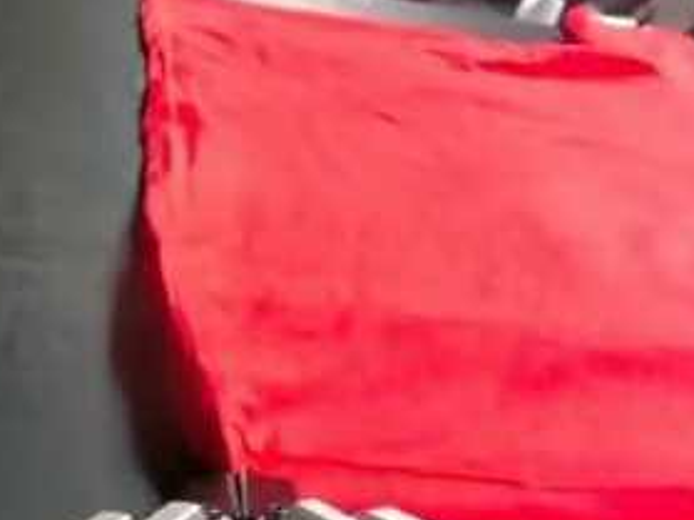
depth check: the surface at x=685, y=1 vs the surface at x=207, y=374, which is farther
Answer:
The surface at x=685, y=1
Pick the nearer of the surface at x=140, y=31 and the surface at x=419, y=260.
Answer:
The surface at x=419, y=260
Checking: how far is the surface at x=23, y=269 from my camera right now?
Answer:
About 27.0 centimetres
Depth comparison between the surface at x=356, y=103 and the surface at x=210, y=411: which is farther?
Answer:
The surface at x=356, y=103
